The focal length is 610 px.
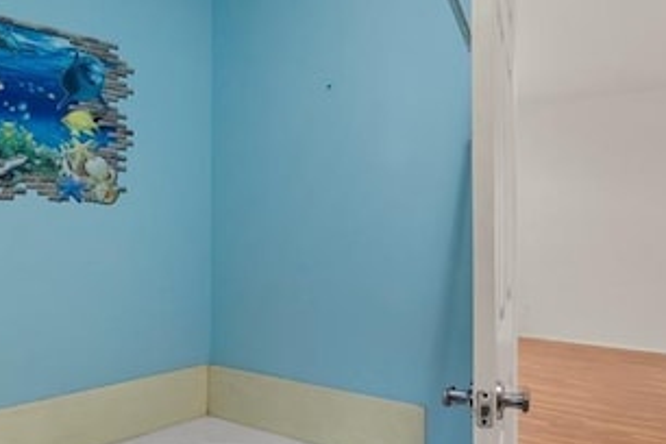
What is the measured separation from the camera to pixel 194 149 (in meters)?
2.49

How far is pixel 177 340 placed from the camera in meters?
2.44

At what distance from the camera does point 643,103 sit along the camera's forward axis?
547 centimetres

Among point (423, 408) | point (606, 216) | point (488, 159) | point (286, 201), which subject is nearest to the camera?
point (488, 159)

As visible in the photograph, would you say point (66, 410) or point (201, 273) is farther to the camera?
point (201, 273)

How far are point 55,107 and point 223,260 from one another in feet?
2.71

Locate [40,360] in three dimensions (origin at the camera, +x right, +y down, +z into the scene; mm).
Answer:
(-933, 442, 2071)

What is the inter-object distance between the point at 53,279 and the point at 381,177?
3.72 ft

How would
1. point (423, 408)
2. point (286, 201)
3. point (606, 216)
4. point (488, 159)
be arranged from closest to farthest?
point (488, 159) → point (423, 408) → point (286, 201) → point (606, 216)

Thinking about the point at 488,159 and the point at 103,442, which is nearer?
the point at 488,159

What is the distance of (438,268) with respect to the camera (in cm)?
188

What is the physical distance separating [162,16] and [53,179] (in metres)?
0.75

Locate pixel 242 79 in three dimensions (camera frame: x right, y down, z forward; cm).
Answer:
(-34, -56, 242)

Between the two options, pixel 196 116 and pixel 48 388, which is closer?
pixel 48 388

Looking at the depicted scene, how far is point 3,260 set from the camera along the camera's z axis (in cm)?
198

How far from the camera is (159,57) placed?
236 cm

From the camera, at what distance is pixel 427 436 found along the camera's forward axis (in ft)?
6.30

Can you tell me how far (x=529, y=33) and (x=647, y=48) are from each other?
98 cm

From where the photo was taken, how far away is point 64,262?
2.12 metres

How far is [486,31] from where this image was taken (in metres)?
0.99

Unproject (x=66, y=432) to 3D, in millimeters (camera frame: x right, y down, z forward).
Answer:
(-868, 690, 2119)

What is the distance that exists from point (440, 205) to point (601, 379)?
3459 mm

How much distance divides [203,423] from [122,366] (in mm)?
400
